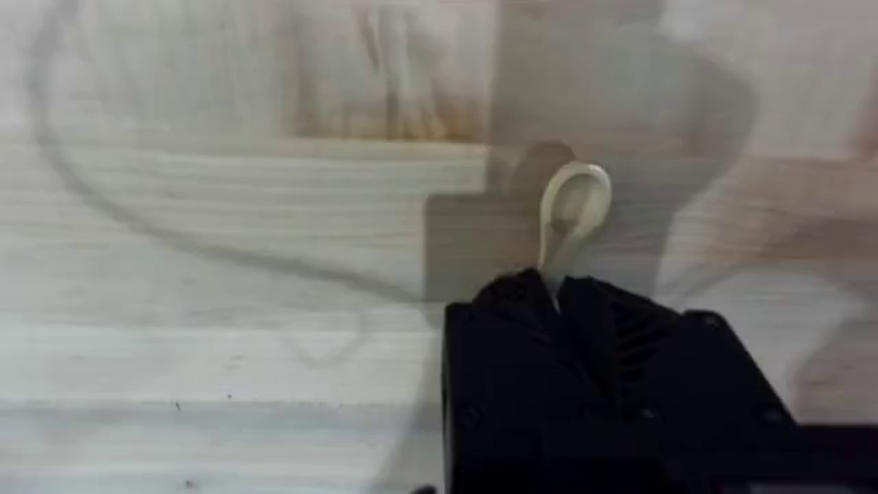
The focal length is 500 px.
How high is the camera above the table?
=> About 0.194 m
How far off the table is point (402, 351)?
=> About 0.000 m
